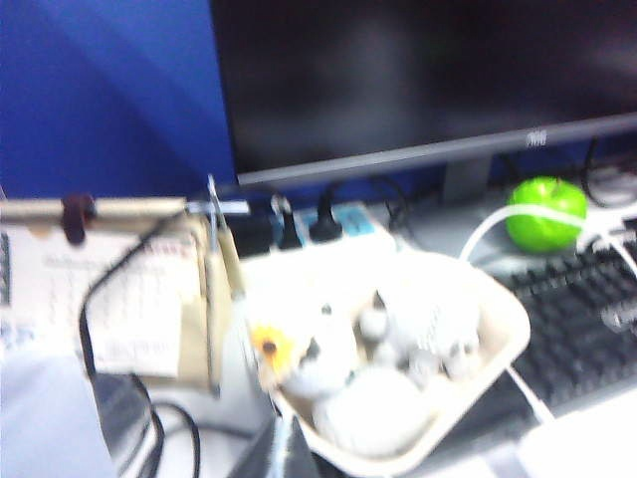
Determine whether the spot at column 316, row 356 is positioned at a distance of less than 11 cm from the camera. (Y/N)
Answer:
N.
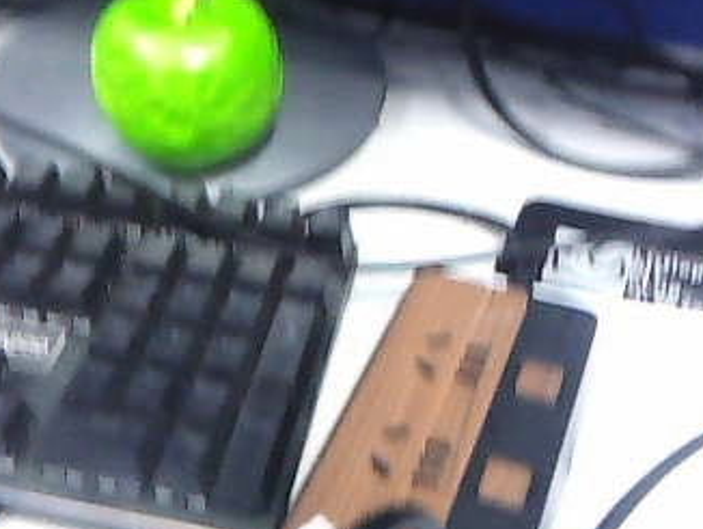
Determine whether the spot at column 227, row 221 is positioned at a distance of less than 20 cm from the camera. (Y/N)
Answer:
N.
